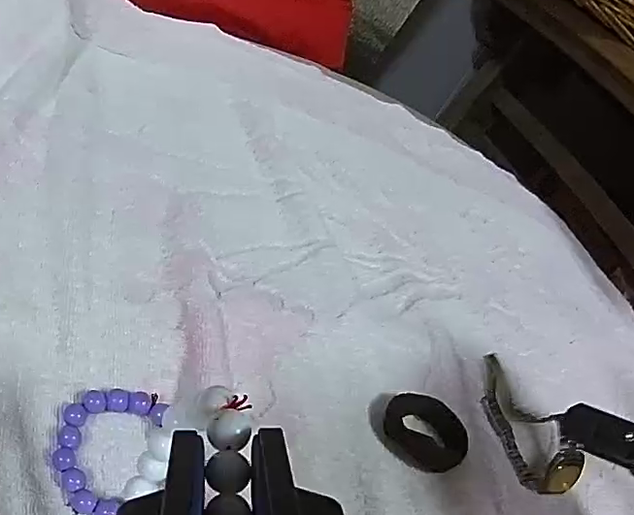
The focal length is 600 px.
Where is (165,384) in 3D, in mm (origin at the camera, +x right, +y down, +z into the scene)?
(-59, 50, 225)

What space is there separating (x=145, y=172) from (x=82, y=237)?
7.6 centimetres

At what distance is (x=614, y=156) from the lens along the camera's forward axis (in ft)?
3.34

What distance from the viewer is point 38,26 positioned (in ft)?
1.20

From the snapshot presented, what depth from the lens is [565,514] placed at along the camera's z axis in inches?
12.15

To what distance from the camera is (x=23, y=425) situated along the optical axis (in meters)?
0.18

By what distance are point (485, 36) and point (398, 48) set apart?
0.632 ft

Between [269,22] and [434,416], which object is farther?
[269,22]

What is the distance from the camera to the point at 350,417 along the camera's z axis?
0.27 metres

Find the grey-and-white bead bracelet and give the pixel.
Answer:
[229,454]

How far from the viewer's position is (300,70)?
618 millimetres

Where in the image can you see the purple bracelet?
[88,454]

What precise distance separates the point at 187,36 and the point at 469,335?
1.218 ft

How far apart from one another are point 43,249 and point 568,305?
0.47m

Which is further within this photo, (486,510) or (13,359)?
(486,510)

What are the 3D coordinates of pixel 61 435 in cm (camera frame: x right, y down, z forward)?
(-8.9, 6.3, 18.9)

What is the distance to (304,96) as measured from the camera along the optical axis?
555 mm

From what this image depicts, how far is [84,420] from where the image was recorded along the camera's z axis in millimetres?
198
